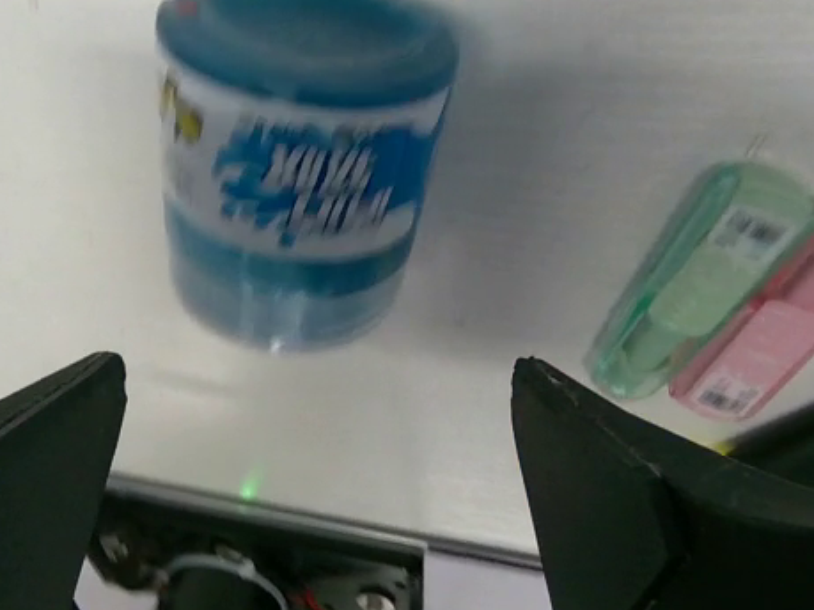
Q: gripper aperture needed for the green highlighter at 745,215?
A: About 2.7 centimeters.
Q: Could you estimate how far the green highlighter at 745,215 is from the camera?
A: It's roughly 17.0 centimeters from the lens.
